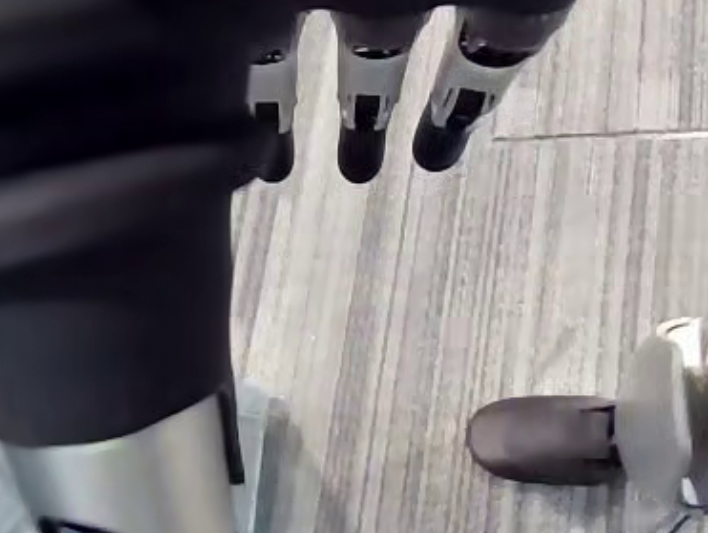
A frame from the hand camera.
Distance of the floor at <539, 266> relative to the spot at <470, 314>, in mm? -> 74
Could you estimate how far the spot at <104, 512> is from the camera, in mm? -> 57
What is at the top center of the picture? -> Robot fingers with black tips and grey joints are at the top center.
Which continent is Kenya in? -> Kenya is in Africa.
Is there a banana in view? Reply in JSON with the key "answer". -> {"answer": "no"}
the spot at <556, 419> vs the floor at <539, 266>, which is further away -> floor at <539, 266>
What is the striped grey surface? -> The floor
